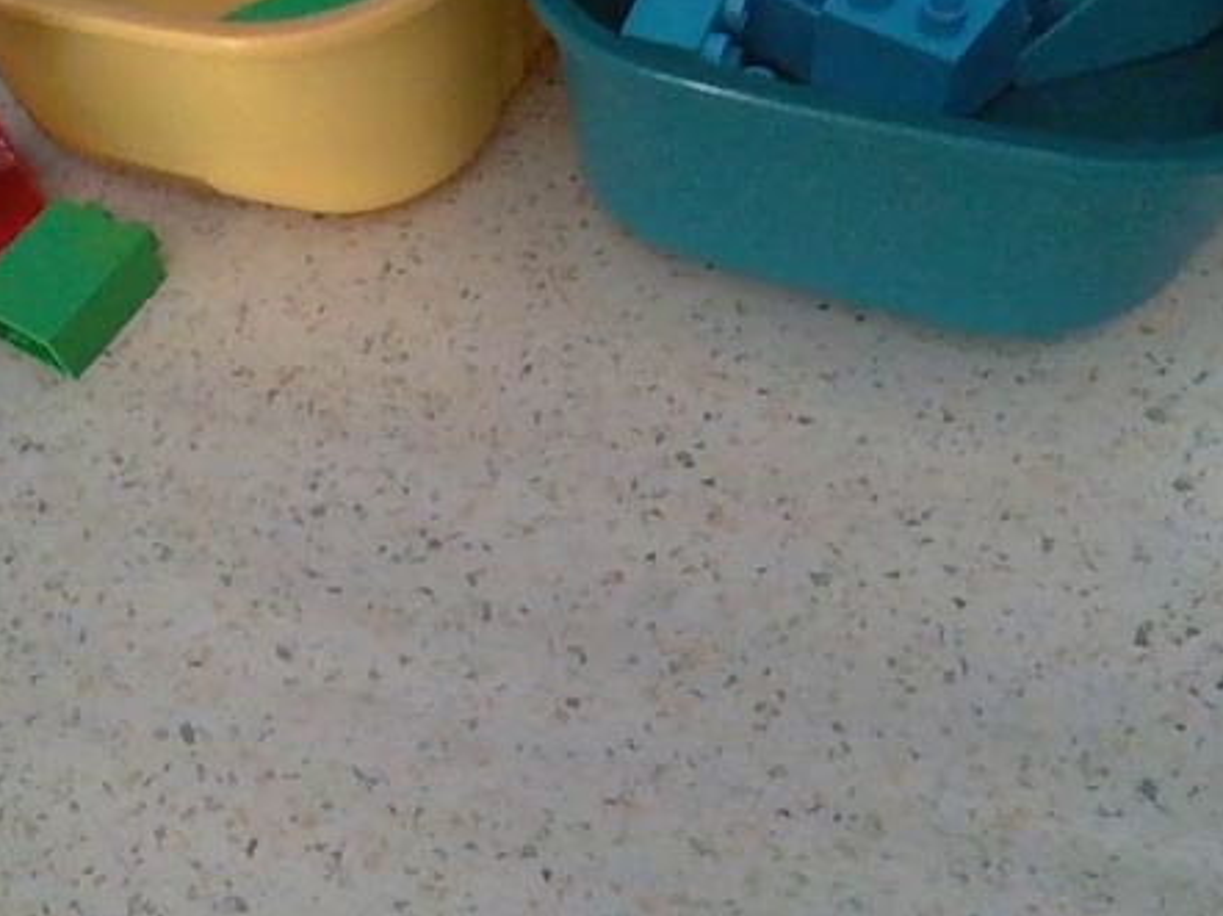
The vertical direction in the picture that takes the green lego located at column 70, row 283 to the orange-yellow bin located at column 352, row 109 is up.
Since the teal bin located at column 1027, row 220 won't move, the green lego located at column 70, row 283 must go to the right in the image to meet it.
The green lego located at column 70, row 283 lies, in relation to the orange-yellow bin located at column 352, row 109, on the left side of it in the image.
